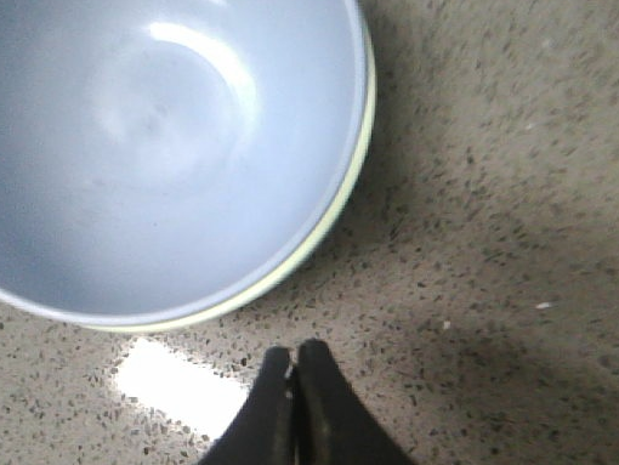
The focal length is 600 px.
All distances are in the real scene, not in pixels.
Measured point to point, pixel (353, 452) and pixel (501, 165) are 16 centimeters apart.
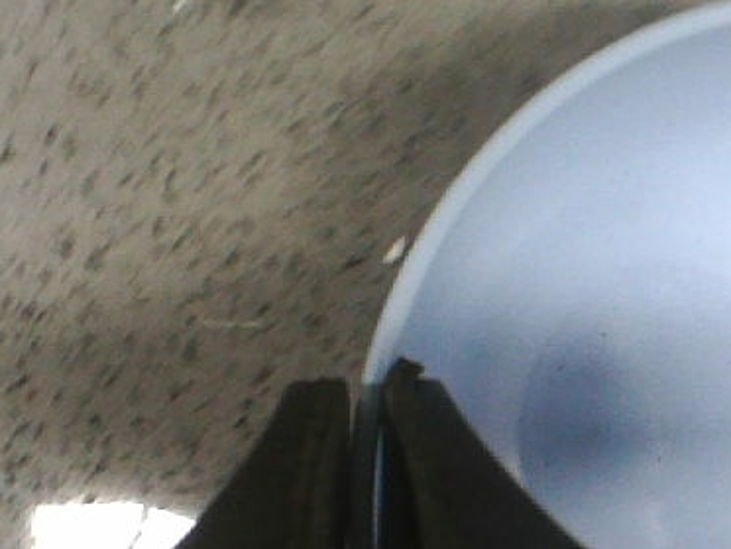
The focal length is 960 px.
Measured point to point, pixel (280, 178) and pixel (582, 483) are 8 centimeters apart.
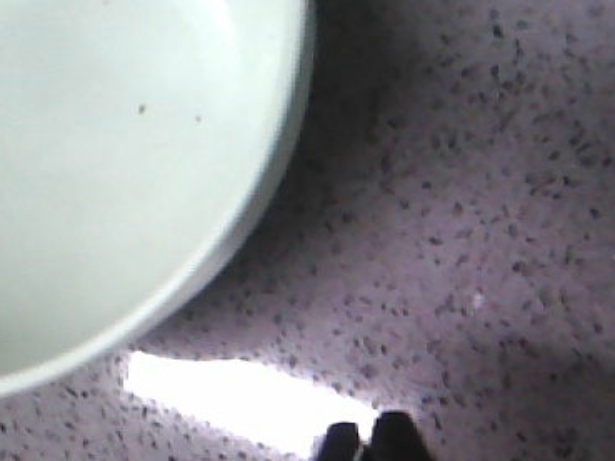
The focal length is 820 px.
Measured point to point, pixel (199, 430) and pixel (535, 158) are 10 centimeters apart.
